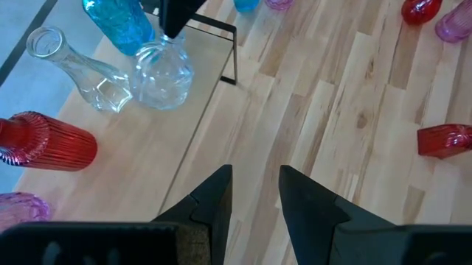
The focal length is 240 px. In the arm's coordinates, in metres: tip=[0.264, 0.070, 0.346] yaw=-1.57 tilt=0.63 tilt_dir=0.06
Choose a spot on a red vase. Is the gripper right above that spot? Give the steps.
Red vase: pixel (45, 143)
Where the gripper would land: (250, 196)
Gap right in the picture ≈ -0.214 m
Gap up in the picture ≈ 0.046 m
Picture right, in the arm's axes = (cos(yaw), sin(yaw)) = (cos(-1.57), sin(-1.57)) = (0.001, -1.000)
Picture up, in the arm's axes = (-sin(yaw), cos(yaw)) = (1.000, 0.001)
Move = gap right · picture right + gap up · picture up = -0.214 · (0.001, -1.000) + 0.046 · (1.000, 0.001) = (0.046, 0.214) m
New position = tip + move = (0.264, 0.070) + (0.046, 0.214) = (0.310, 0.284) m
Distance to move = √(0.046² + 0.214²) = 0.219 m
Lined up (within 0.02 m)? 0.219 ≥ 0.02, so no
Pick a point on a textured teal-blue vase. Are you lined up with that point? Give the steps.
Textured teal-blue vase: pixel (116, 15)
Where the gripper would land: (250, 196)
Gap right in the picture ≈ -0.162 m
Gap up in the picture ≈ 0.207 m
Picture right, in the arm's axes = (cos(yaw), sin(yaw)) = (cos(-1.57), sin(-1.57)) = (0.001, -1.000)
Picture up, in the arm's axes = (-sin(yaw), cos(yaw)) = (1.000, 0.001)
Move = gap right · picture right + gap up · picture up = -0.162 · (0.001, -1.000) + 0.207 · (1.000, 0.001) = (0.207, 0.162) m
New position = tip + move = (0.264, 0.070) + (0.207, 0.162) = (0.471, 0.232) m
Distance to move = √(0.207² + 0.162²) = 0.263 m
Lined up (within 0.02 m)? 0.263 ≥ 0.02, so no
